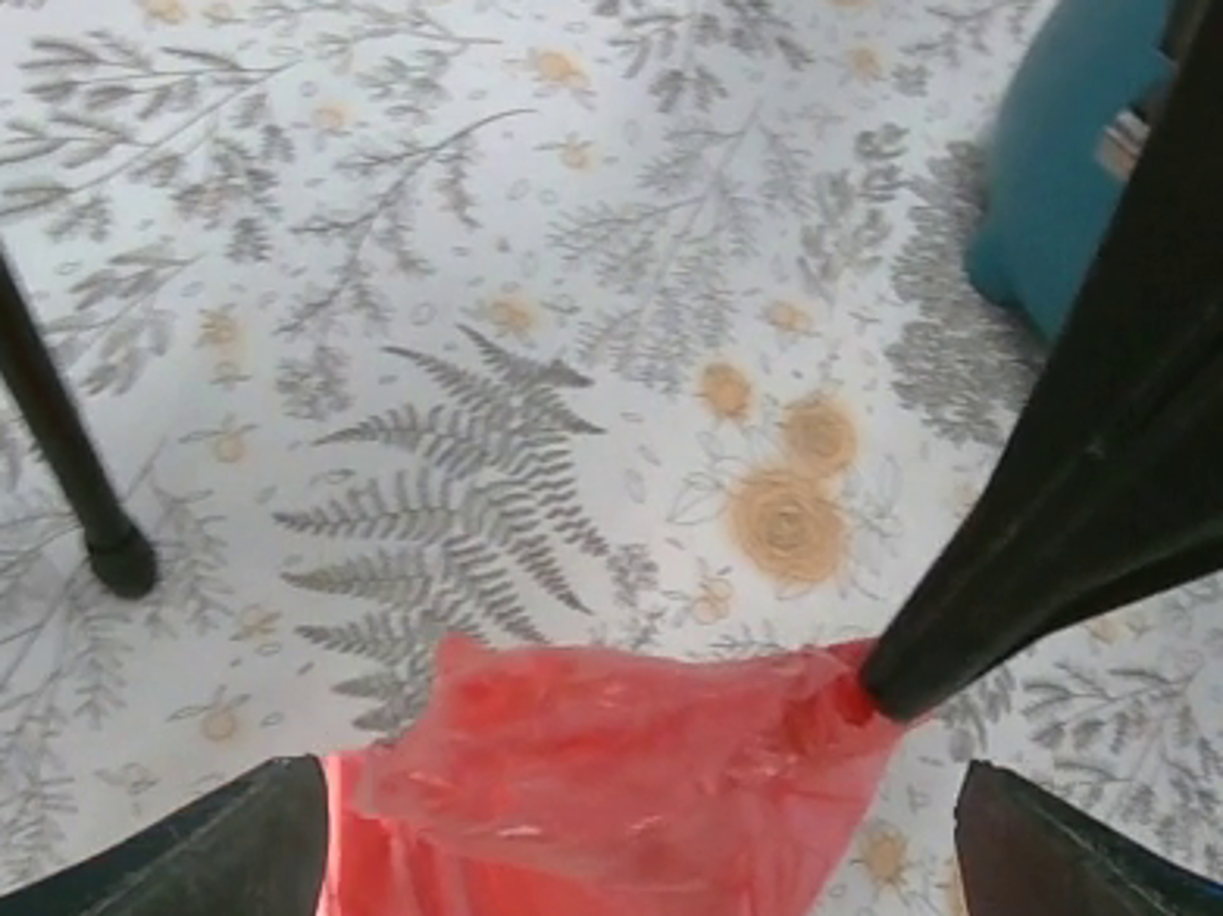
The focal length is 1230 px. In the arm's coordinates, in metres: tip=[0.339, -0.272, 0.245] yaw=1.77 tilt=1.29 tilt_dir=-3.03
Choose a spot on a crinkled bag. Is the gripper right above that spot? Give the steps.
Crinkled bag: at (598, 842)
Where the gripper would land: (580, 844)
Gap right in the image ≈ 0.002 m
Gap up in the image ≈ 0.001 m
Image right, in the arm's axes = (cos(yaw), sin(yaw)) = (cos(1.77), sin(1.77)) = (-0.198, 0.980)
Image up, in the arm's axes = (-sin(yaw), cos(yaw)) = (-0.980, -0.198)
Move = gap right × image right + gap up × image up = 0.002 × (-0.198, 0.980) + 0.001 × (-0.980, -0.198) = (-0.001, 0.002) m
Target = tip + move = (0.339, -0.272) + (-0.001, 0.002) = (0.338, -0.270) m
Distance to move = √((-0.001)² + 0.002²) = 0.002 m
Lined up (within 0.02 m)? 0.002 < 0.02, so yes
